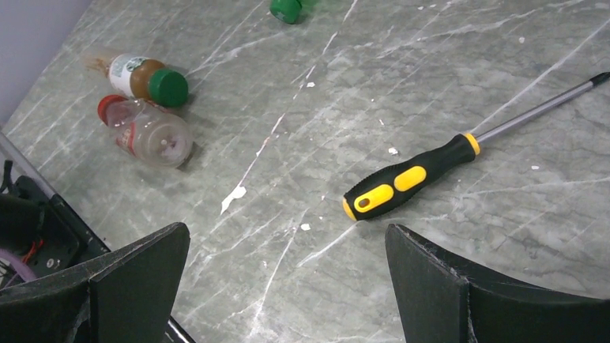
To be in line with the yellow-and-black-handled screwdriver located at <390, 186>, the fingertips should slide 6.9 cm to the right.
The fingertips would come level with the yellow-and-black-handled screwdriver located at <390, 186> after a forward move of 7.4 cm.
